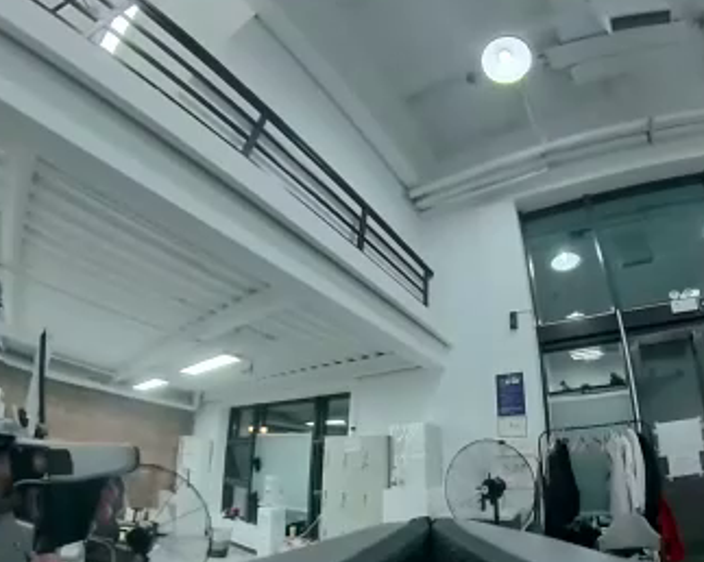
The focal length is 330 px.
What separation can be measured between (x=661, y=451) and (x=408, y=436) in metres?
2.663

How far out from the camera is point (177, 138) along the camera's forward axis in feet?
5.806

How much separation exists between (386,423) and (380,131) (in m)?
3.721

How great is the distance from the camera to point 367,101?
14.238 ft

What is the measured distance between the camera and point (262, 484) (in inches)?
201.03

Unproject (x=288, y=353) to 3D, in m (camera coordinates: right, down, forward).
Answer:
(-0.888, 0.977, 4.549)

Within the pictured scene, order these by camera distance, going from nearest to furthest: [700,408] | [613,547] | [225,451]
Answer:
[613,547], [700,408], [225,451]

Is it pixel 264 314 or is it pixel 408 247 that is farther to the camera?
pixel 408 247

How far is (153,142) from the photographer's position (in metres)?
1.762

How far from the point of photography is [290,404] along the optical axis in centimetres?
556.2

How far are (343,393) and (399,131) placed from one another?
13.084 ft

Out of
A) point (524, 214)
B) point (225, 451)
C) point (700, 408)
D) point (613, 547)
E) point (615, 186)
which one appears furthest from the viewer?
point (225, 451)

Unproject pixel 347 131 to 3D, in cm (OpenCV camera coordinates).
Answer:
(-9.6, -183.1, 411.3)

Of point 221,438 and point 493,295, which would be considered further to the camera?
point 221,438

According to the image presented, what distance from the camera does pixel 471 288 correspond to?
13.104 feet

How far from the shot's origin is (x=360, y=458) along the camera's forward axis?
332.6 cm

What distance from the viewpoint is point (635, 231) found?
10.860 ft

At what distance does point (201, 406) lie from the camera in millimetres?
7230

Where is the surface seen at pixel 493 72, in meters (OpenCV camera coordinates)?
(1.439, -2.414, 3.354)

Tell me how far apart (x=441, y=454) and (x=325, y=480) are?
1438 mm

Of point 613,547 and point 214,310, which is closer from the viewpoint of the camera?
point 613,547

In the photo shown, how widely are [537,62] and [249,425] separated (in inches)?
294.39

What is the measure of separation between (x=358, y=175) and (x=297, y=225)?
1942 mm
